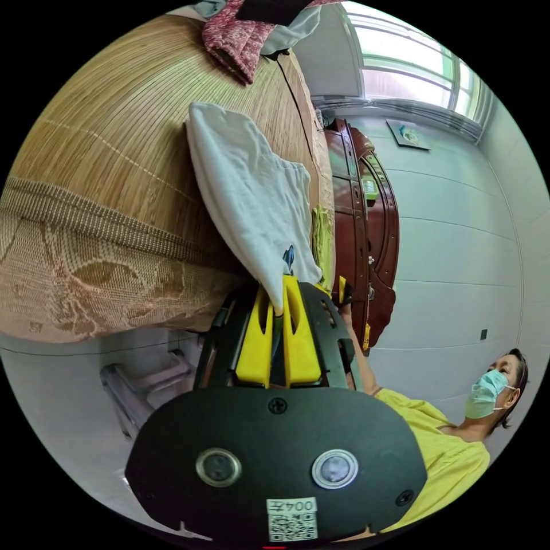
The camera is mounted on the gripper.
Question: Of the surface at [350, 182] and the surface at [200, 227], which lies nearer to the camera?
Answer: The surface at [200, 227].

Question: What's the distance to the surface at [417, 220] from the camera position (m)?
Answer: 1.36 m.

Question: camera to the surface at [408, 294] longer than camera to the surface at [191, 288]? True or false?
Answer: True.

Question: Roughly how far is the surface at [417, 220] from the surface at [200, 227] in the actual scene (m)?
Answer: 2.17 m.

